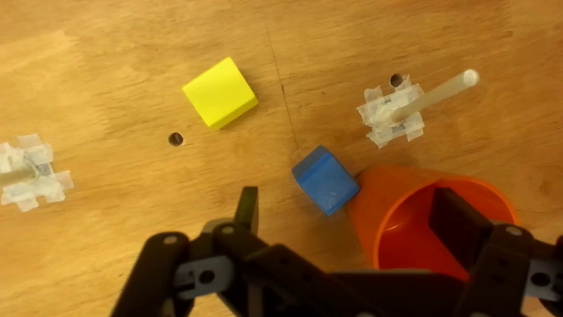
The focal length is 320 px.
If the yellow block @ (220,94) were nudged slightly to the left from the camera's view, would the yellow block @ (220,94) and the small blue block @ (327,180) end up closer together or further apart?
further apart

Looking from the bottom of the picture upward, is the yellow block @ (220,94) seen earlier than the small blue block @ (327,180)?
no

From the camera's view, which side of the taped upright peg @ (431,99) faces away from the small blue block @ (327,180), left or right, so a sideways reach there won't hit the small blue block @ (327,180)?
right

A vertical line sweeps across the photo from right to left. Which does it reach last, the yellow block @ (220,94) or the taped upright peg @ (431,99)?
the yellow block

